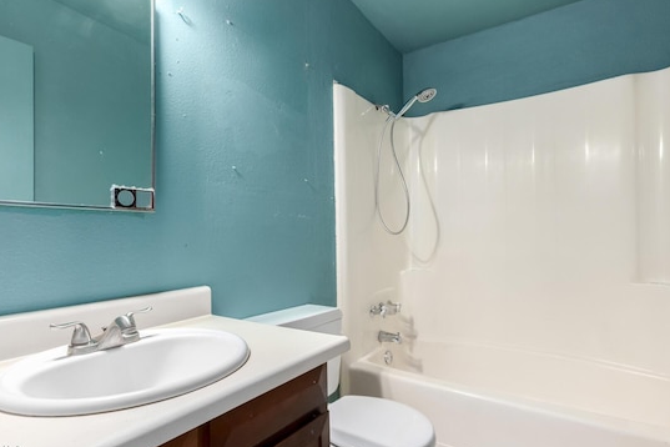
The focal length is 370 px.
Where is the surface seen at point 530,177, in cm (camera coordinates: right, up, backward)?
(115, 27, -218)

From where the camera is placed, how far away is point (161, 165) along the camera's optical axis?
1.14 metres

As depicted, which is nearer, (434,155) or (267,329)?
(267,329)

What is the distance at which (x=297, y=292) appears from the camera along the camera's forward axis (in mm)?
1666

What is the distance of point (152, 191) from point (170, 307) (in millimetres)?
344

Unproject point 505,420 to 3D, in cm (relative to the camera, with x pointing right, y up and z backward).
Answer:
(69, -79, -153)

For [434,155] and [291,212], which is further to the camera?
[434,155]

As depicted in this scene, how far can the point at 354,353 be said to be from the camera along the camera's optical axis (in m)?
1.94

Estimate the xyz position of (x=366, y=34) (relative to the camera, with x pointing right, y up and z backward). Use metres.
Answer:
(0.19, 1.18, -2.28)

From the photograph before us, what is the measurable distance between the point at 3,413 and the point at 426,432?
1.14m

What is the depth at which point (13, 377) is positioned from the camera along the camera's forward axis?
0.67 m

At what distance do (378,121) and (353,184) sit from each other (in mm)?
529

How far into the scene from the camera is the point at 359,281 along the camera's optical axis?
2021 mm

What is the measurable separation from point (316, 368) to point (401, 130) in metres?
1.93

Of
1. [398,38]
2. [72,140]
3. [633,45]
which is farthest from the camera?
[398,38]

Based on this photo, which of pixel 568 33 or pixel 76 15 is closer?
pixel 76 15

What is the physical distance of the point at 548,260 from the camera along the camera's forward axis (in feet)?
7.00

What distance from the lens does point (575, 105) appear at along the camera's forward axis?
6.70ft

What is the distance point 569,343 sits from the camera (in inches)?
81.2

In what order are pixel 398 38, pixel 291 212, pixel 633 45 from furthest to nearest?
pixel 398 38
pixel 633 45
pixel 291 212

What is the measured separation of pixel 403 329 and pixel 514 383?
68 centimetres

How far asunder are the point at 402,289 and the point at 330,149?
1.12 m

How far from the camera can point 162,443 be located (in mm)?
570
